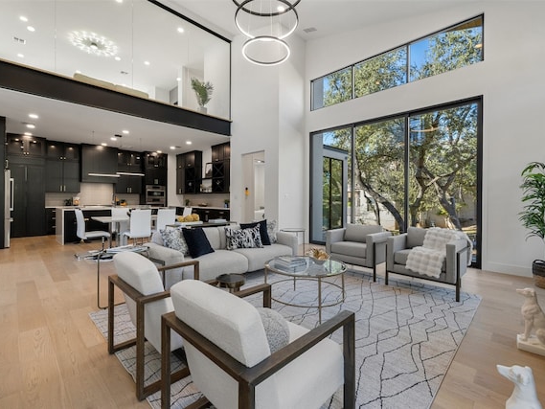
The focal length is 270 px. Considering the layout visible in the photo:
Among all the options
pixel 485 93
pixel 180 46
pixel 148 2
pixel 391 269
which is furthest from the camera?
pixel 180 46

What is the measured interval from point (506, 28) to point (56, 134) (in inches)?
394

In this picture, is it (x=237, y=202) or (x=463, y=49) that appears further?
(x=237, y=202)

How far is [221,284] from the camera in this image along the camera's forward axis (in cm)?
256

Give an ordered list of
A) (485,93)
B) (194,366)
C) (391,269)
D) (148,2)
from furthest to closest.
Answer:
(148,2) → (485,93) → (391,269) → (194,366)

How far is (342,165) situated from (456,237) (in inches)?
137

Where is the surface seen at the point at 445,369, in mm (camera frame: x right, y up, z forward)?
(1231, -1170, 1915)

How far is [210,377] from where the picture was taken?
1.18 m

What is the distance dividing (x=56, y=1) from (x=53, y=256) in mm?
5288

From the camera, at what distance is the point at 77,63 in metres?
7.83

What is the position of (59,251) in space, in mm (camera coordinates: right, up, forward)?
(-4489, -992, 5652)

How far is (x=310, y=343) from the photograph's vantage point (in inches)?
44.8

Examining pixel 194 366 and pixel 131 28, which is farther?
pixel 131 28

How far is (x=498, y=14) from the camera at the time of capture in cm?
432

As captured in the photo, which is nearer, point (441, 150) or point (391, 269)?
point (391, 269)

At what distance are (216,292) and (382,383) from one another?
4.52 ft

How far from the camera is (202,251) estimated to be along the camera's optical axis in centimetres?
344

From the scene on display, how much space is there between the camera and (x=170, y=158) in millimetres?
10136

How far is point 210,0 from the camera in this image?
5.71 metres

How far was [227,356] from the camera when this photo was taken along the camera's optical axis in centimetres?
100

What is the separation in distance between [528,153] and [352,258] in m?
3.07

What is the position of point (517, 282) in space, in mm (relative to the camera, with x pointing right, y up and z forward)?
(3474, -1100, 3827)

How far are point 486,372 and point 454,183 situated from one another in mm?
3731
